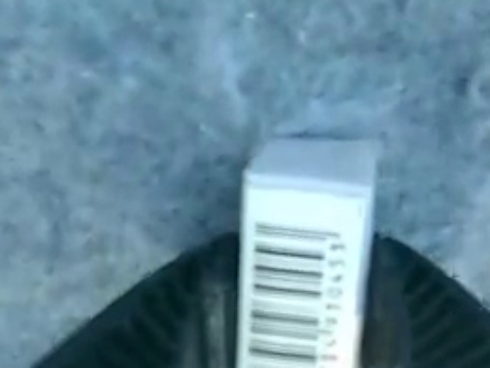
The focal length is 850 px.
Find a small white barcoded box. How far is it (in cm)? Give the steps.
Pixel: (306, 191)
Opposite edges: (238, 341), (358, 347)
Span in the image = √((358 - 238)² + (347 - 341)²) = 120 px
Physical span ≈ 1.5 cm
Distance = focal length · physical span / span in the image = 850 · 1.5 / 120 = 10.6 cm
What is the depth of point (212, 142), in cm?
11.5
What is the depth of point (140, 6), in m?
0.11
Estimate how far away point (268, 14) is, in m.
0.11
